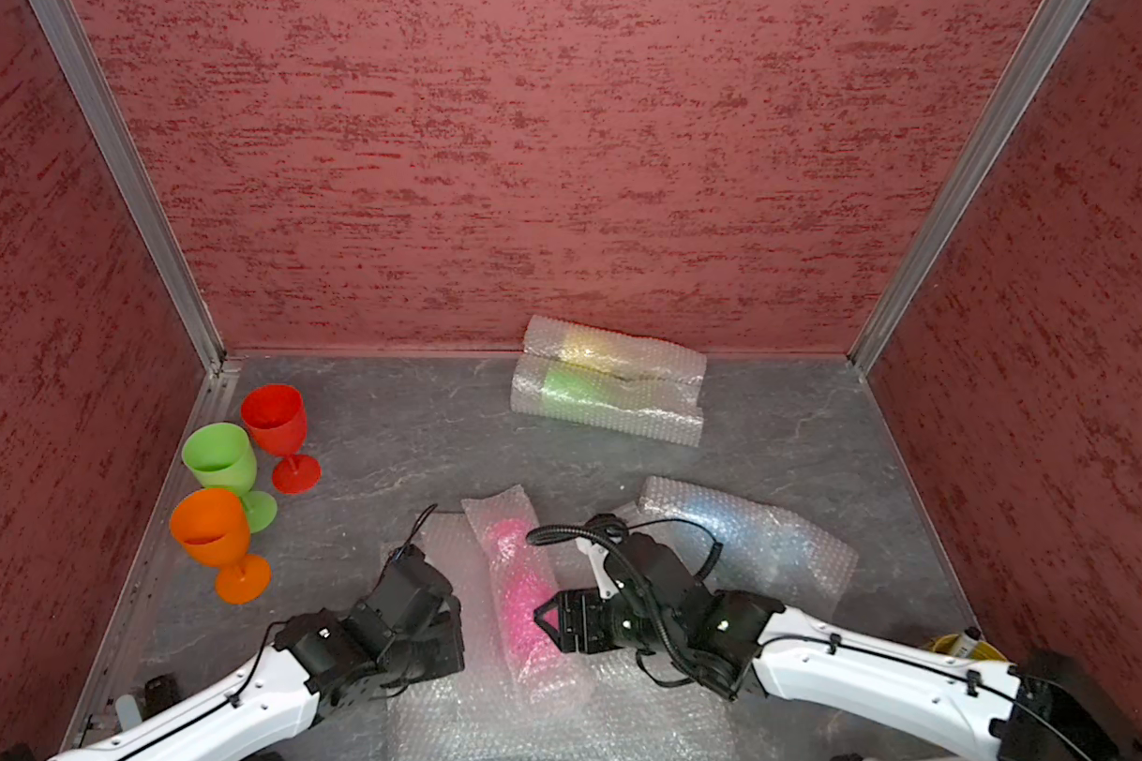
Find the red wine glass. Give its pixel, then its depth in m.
(276, 419), 0.920 m
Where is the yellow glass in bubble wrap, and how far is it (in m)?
(623, 355), 1.127 m
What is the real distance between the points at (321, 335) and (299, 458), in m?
0.269
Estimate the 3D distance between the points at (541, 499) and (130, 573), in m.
0.624
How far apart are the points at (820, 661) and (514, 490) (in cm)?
48.9
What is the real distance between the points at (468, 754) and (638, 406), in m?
0.551
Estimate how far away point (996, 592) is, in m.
0.938
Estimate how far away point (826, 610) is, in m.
0.875
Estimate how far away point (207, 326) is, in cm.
120.3
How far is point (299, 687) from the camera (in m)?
0.543
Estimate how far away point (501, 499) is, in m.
0.950
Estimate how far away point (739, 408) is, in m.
1.160
